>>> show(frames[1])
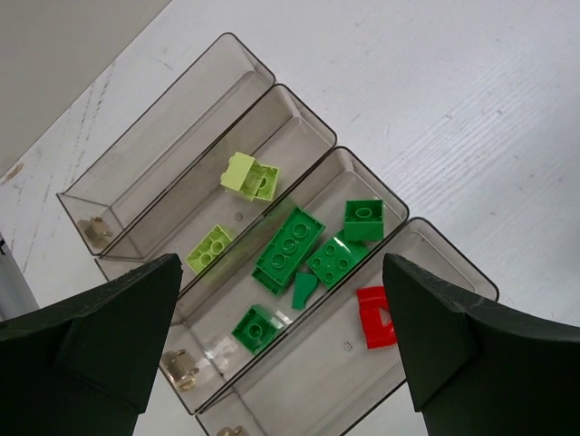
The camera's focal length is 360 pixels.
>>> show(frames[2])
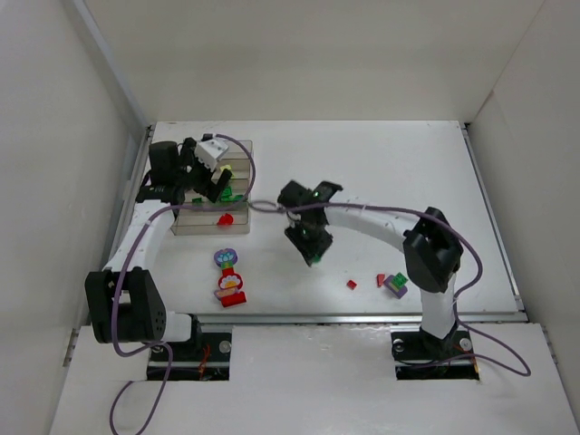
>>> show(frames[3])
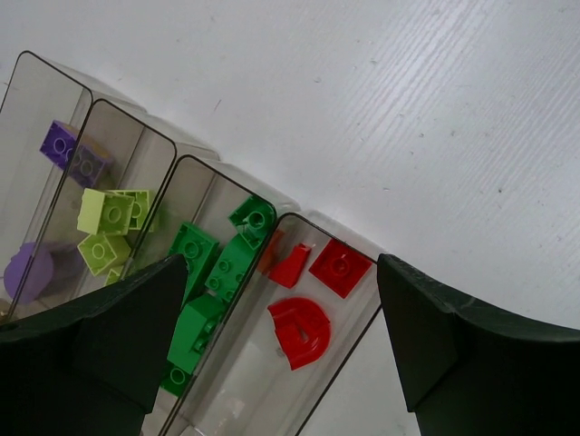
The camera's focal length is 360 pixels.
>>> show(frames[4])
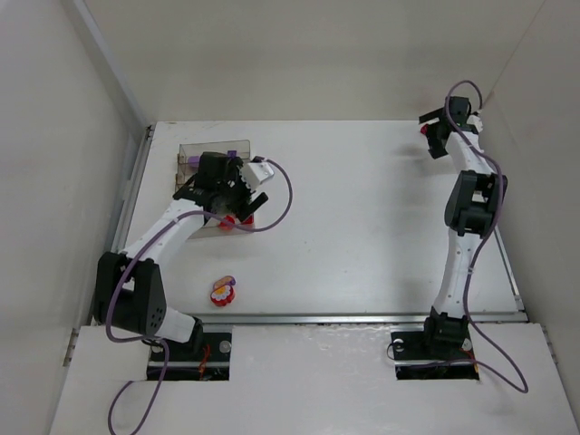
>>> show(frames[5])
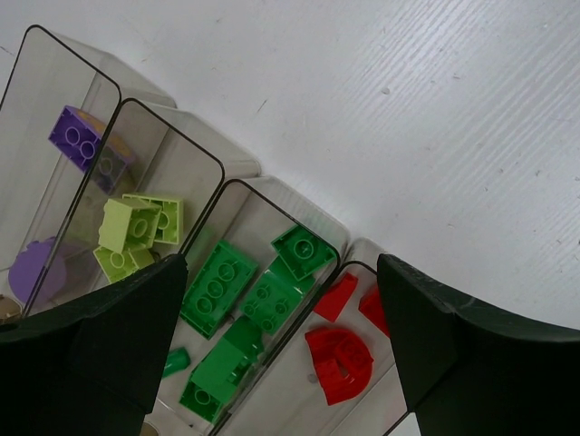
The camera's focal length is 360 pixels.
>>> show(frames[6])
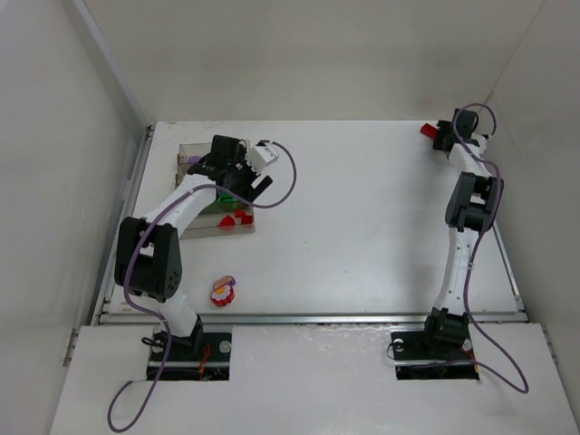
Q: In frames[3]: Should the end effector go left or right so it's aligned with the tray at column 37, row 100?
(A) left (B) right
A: A
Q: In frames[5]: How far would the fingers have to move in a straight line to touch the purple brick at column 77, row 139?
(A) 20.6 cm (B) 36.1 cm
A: A
